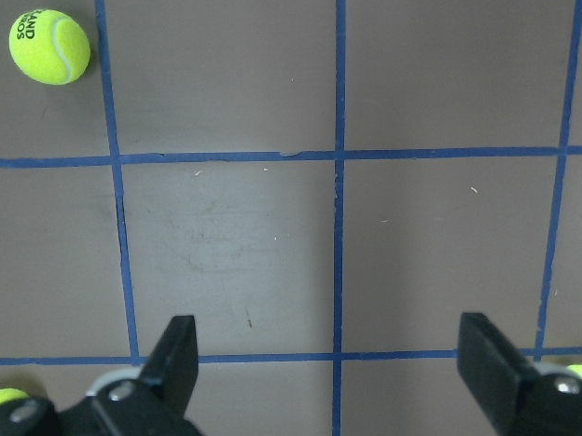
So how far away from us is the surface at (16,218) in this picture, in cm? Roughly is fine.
48 cm
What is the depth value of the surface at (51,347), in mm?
515 mm
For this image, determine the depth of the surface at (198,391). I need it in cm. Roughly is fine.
53 cm
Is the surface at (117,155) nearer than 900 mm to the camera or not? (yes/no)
yes
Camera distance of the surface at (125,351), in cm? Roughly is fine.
52 cm
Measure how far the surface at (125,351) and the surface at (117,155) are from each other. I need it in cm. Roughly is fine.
23 cm
